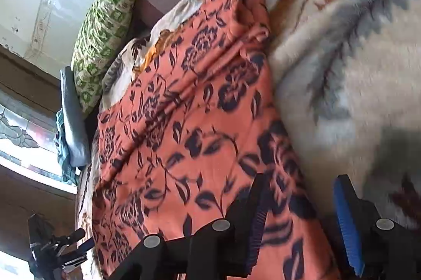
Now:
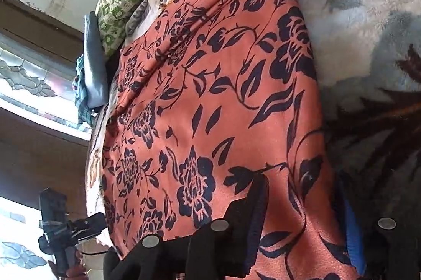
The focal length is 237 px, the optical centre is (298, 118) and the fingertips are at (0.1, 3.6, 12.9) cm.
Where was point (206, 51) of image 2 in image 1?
[185, 155]
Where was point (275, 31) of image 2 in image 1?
[256, 152]
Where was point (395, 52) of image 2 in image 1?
[388, 184]
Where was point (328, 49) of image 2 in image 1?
[318, 178]
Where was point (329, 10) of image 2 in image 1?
[314, 119]
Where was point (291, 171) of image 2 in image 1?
out of view
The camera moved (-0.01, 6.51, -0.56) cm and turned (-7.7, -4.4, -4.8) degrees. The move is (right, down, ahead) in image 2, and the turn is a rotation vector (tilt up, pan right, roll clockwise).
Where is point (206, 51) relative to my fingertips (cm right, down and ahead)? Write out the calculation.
Match in image 1: (185, 155)
Lens distortion: too large to triangulate
Estimated depth ≈ 21.8 cm
Right of the camera ≈ -9.2 cm
Down from the camera ≈ -6.8 cm
Offset = (right, down, depth) - fingertips = (-9.2, -6.8, 21.8) - (0.1, 3.6, 12.9) = (-9.3, -10.4, 8.9) cm
Is that point where the fingertips would close? no
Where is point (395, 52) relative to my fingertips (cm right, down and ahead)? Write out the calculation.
Match in image 1: (388, 184)
Lens distortion: too large to triangulate
Estimated depth ≈ 13.0 cm
Right of the camera ≈ 5.8 cm
Down from the camera ≈ -4.0 cm
Offset = (right, down, depth) - fingertips = (5.8, -4.0, 13.0) - (0.1, 3.6, 12.9) = (5.7, -7.6, 0.1) cm
Is that point where the fingertips would close? no
